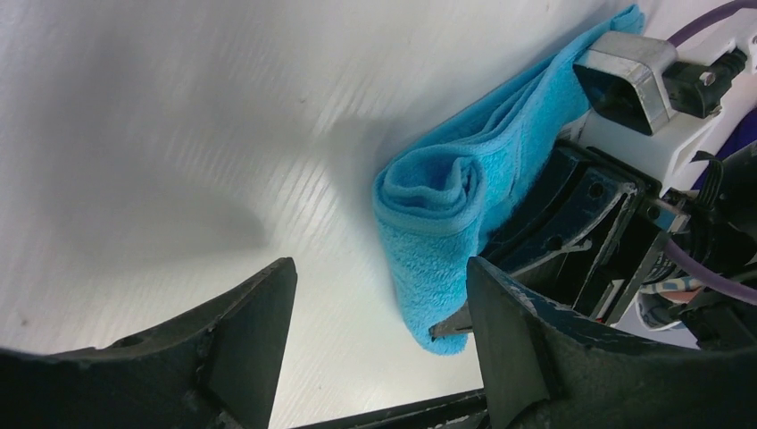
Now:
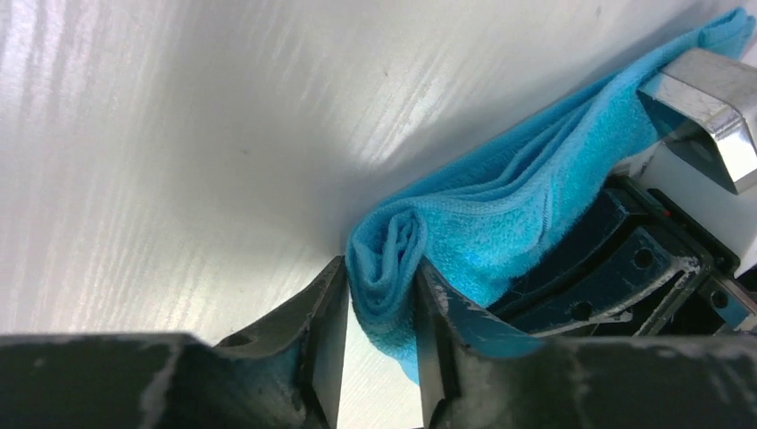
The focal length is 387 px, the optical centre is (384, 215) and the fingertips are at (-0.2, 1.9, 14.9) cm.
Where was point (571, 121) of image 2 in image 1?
[530, 87]
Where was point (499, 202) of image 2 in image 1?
[490, 142]
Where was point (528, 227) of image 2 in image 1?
[508, 170]
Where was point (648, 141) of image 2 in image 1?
[583, 109]
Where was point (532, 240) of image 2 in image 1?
[507, 188]
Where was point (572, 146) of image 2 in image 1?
[535, 102]
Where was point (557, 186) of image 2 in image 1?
[524, 139]
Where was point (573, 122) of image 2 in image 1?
[532, 88]
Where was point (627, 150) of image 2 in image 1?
[569, 115]
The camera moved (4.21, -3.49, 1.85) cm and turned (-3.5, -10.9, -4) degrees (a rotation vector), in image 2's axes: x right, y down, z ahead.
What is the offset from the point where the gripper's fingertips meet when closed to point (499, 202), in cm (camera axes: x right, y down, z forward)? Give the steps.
Match in image 1: (490, 142)
Lens distortion: small
With the camera's turn undone = (490, 142) rotated by (3.5, 10.9, 4) degrees = (583, 122)
Shift in x = 583 - 499 = 84 px
Pixels from centre = 583 - 384 = 199 px
Depth = (focal length × move right - pixels from centre × move ahead) / shift = (387 × 4.21 - 199 × 1.85) / 84 = (1629.27 - 368.15) / 84 = 1261.12 / 84 = 15.0 cm
Right of the camera = (x - centre x) × depth / focal length = (499 - 384) × 15.0 / 387 = 4.5 cm
Down from the camera = (y - centre y) × depth / focal length = (202 - 215) × 15.0 / 387 = -0.5 cm
Offset = (right, down, depth) - fingertips = (4.5, -0.5, 15.0) - (-0.2, 1.9, 14.9) = (4.7, -2.4, 0.1) cm
Between the fingers? no
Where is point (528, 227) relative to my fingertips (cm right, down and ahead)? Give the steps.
Match in image 1: (508, 170)
Lens distortion: small
With the camera's turn undone = (508, 170) rotated by (3.5, 10.9, 4) degrees = (601, 153)
Shift in y = 153 - 227 = -74 px
Pixels from centre = 153 - 215 = -62 px
Depth = (focal length × move down - pixels from centre × move ahead) / shift = (387 × (-3.49) - (-62) × 1.85) / (-74) = (-1350.63 - (-114.7)) / (-74) = -1235.93 / (-74) = 16.7 cm
Right of the camera = (x - centre x) × depth / focal length = (528 - 384) × 16.7 / 387 = 6.2 cm
Down from the camera = (y - centre y) × depth / focal length = (227 - 215) × 16.7 / 387 = 0.5 cm
Offset = (right, down, depth) - fingertips = (6.2, 0.5, 16.7) - (-0.2, 1.9, 14.9) = (6.4, -1.4, 1.8) cm
Between the fingers? no
